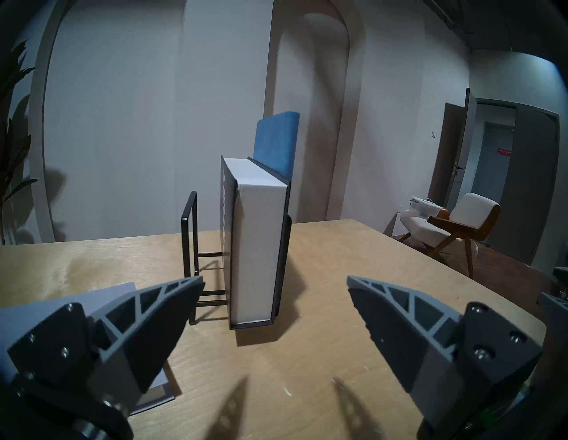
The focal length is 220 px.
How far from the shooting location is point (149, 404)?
151 mm

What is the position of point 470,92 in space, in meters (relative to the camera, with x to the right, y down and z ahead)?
(2.559, -1.681, 2.285)

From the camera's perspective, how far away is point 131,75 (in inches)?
40.88

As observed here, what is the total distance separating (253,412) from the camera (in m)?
0.165

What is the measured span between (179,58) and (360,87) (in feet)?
4.191

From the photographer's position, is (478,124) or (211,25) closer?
(211,25)

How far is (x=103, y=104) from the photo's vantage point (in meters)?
1.021

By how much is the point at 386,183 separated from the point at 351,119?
2.413 ft

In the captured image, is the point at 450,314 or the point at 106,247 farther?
the point at 106,247

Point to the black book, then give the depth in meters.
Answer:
(258, 245), 0.188 meters

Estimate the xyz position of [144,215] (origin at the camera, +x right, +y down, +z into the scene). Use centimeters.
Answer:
(-86.2, -2.0, 132.2)

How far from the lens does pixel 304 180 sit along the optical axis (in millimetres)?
1806

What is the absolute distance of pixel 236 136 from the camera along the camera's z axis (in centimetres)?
125.9

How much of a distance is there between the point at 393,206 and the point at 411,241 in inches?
26.65

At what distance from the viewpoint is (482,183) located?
160.20 inches

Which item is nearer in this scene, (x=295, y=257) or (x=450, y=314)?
(x=450, y=314)

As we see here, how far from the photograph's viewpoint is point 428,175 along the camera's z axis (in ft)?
8.970

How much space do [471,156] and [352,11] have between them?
14.676 ft
